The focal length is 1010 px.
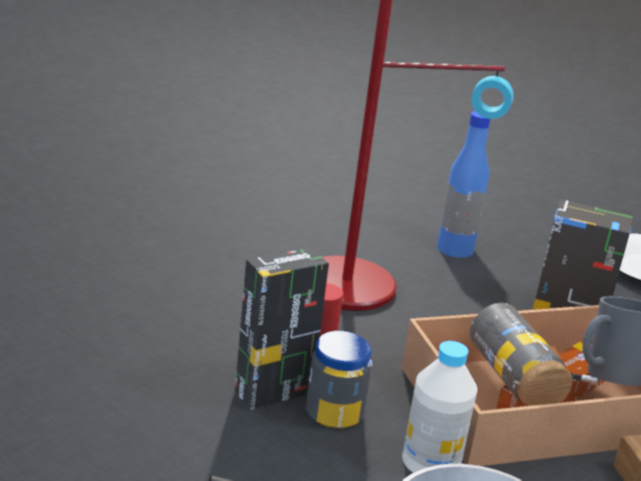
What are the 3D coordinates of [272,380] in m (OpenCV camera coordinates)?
(-0.057, 0.166, 1.194)

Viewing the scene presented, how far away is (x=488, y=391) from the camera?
1283 mm

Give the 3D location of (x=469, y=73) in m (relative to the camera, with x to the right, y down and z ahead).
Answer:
(0.376, -0.419, 2.549)

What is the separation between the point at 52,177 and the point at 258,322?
73.3 centimetres

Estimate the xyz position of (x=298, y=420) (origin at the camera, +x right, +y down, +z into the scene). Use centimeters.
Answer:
(-2.7, 21.3, 118.9)

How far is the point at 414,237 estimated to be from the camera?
1669mm

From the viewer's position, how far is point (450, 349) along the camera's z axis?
1082mm

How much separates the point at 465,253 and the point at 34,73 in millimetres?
1113

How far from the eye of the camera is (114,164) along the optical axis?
5.912 ft

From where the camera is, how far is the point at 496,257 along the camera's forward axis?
163.6cm

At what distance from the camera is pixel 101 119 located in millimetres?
1993

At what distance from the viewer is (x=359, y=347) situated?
116.7 centimetres

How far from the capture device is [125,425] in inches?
45.04

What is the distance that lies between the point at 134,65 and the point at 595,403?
150.5 centimetres

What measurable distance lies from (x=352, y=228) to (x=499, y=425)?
413 millimetres

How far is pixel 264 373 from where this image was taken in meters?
1.182

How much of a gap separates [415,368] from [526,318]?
173mm
